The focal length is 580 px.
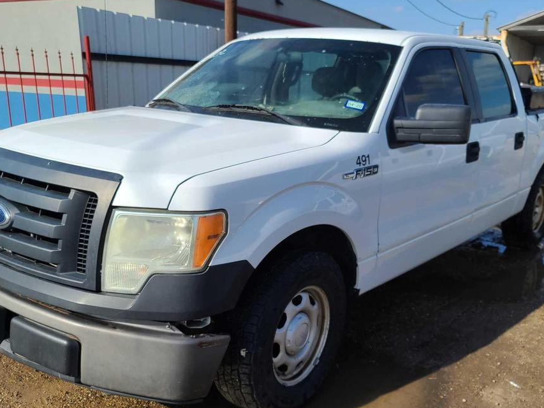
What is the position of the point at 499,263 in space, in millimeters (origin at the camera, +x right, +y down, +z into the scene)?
(2154, 564, 5411)

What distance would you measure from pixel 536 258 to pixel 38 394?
4.64 m

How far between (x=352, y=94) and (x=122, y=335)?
189 centimetres

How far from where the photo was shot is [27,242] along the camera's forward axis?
243cm

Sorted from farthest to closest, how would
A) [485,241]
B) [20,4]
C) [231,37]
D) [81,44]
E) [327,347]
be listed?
1. [20,4]
2. [231,37]
3. [81,44]
4. [485,241]
5. [327,347]

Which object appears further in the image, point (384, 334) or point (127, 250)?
point (384, 334)

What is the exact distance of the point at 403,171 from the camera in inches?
131

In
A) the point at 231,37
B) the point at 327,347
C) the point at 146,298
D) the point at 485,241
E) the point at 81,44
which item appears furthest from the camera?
the point at 231,37

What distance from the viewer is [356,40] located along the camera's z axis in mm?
3692

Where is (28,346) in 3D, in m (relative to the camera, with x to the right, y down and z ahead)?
(-1.02, 0.60, 2.41)

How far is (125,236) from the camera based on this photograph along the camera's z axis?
7.36 feet

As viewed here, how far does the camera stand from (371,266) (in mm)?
3234

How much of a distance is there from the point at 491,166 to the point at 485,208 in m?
0.33

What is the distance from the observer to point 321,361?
2982 mm

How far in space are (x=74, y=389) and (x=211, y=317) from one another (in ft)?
3.86

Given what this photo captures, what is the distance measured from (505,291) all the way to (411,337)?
1350 mm

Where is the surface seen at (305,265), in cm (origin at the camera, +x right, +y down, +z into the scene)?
(16, 28, 265)

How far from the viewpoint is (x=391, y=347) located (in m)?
3.66

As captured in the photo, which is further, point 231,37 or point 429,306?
point 231,37

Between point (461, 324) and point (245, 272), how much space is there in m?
2.29

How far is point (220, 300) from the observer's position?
2276mm

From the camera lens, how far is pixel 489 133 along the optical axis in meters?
4.27

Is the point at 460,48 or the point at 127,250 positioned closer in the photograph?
the point at 127,250
